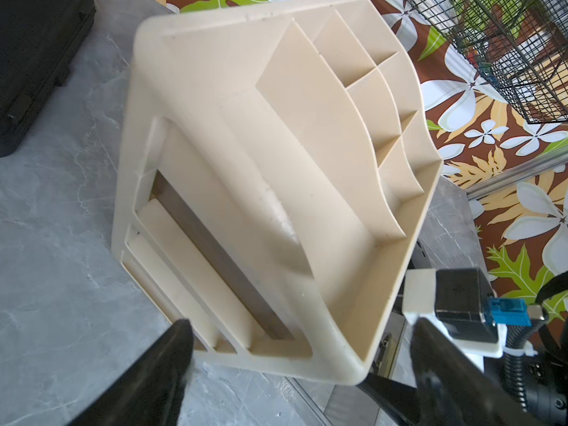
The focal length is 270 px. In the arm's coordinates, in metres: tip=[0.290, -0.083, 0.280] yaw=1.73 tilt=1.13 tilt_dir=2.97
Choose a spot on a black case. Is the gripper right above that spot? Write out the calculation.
Black case: pixel (4, 8)
Going straight down, the gripper lands at: (157, 354)
Error right in the image ≈ -0.229 m
Error up in the image ≈ 0.280 m
Image right, in the arm's axes = (cos(yaw), sin(yaw)) = (cos(1.73), sin(1.73)) = (-0.159, 0.987)
Image up, in the arm's axes = (-sin(yaw), cos(yaw)) = (-0.987, -0.159)
Move = error right × image right + error up × image up = -0.229 × (-0.159, 0.987) + 0.280 × (-0.987, -0.159) = (-0.240, -0.271) m
New position = tip + move = (0.290, -0.083) + (-0.240, -0.271) = (0.050, -0.354) m
Distance to move = √((-0.240)² + (-0.271)²) = 0.362 m
Lined up (within 0.02 m)? 0.362 ≥ 0.02, so no
